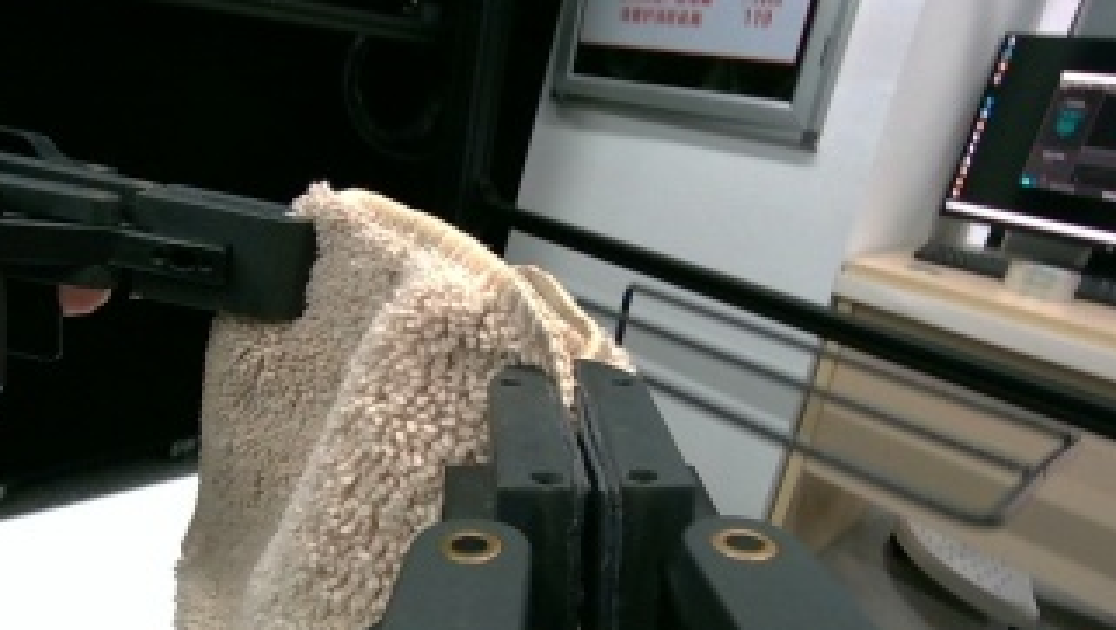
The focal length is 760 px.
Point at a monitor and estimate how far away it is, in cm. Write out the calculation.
Position in the image: (1093, 154)
Opposite edges: (1086, 244), (1095, 39)
Apparent span = √((1095 − 1086)² + (244 − 39)²) = 205 px
Actual span ≈ 36.7 cm
Depth = focal length × actual span / apparent span = 760 × 36.7 / 205 = 136.1 cm
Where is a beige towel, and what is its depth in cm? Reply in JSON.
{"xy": [352, 419], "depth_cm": 12.0}
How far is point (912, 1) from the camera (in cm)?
119.7
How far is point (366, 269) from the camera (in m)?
0.167
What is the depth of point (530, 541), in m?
0.078
